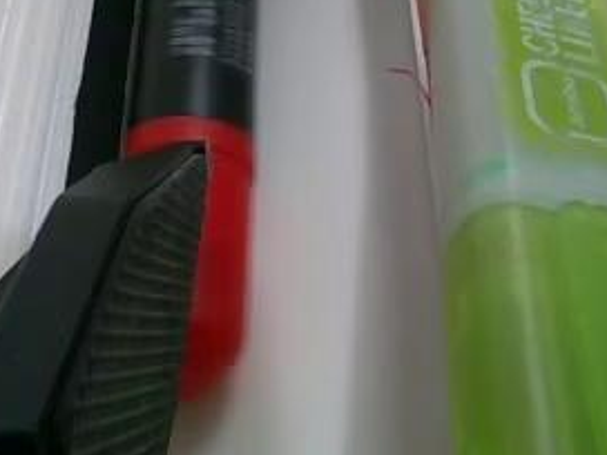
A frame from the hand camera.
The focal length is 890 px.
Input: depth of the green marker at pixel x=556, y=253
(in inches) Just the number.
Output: 3.3
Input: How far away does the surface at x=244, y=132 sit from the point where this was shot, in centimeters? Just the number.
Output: 11.7
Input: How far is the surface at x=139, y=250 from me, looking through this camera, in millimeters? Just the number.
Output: 79
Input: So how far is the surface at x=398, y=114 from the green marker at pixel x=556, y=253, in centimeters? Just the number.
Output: 4.7
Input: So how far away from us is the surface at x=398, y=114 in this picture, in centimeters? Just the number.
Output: 12.7
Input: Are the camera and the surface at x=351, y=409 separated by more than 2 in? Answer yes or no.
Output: Yes.
